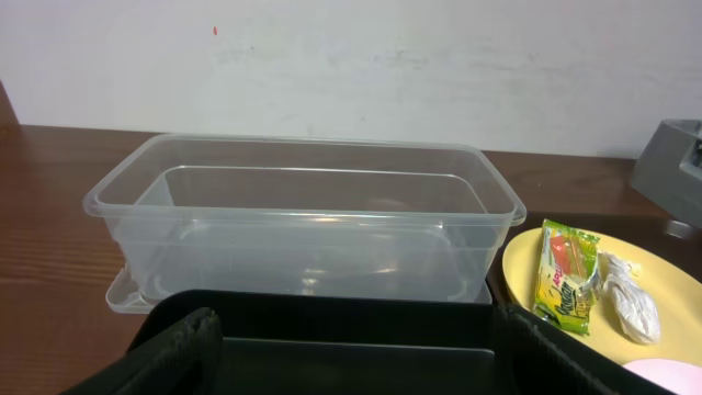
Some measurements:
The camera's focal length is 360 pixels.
Question: Is nudging the snack wrapper to the left in the camera frame the way to close the gap between it and the gripper?
Answer: yes

Question: Pulling the yellow plate seen at [674, 289] toward the side edge of the photo it's closest to: left or right?
Answer: right

